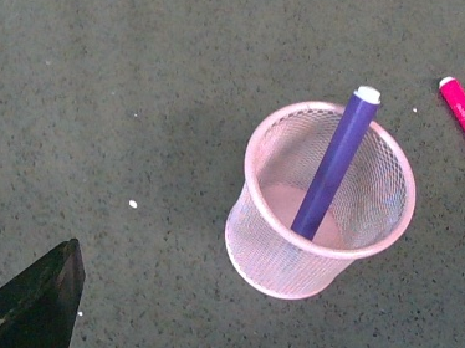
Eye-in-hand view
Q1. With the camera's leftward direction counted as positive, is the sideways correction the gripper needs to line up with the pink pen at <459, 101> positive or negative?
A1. negative

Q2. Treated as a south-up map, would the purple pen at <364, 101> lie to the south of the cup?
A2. yes

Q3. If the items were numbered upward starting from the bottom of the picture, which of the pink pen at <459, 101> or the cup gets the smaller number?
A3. the cup

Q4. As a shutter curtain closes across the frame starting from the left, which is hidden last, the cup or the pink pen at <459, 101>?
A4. the pink pen

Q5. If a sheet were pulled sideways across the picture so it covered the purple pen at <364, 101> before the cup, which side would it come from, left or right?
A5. right

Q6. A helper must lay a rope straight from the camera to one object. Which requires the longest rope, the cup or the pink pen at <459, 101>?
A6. the pink pen

